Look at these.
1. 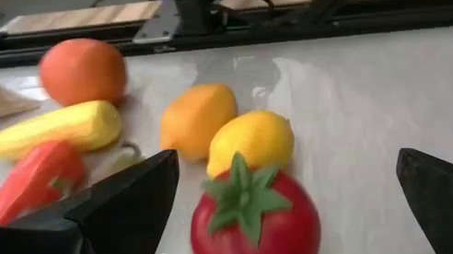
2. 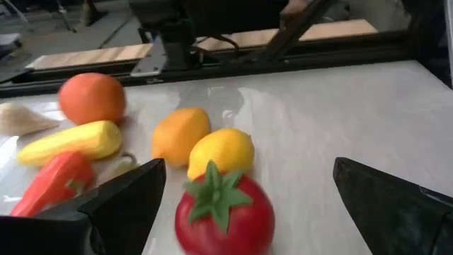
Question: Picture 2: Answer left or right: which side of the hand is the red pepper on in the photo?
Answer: left

